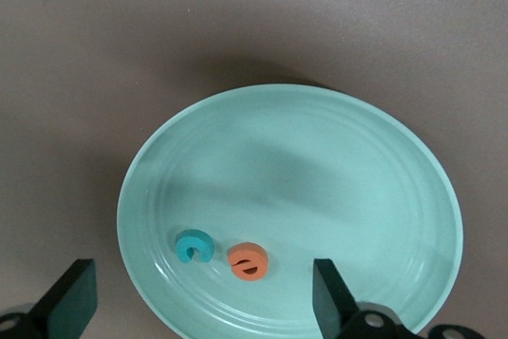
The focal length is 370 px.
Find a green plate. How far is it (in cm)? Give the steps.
Location: (300, 171)
Endpoints: (118, 217), (460, 217)
Size in the image = 460 − 118 = 342 px
Physical size ≈ 19.1 cm
Distance = focal length × physical size ÷ size in the image = 370 × 19.1 ÷ 342 = 20.7 cm
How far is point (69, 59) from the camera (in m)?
0.222
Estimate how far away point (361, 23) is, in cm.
19.3
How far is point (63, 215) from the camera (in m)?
0.262
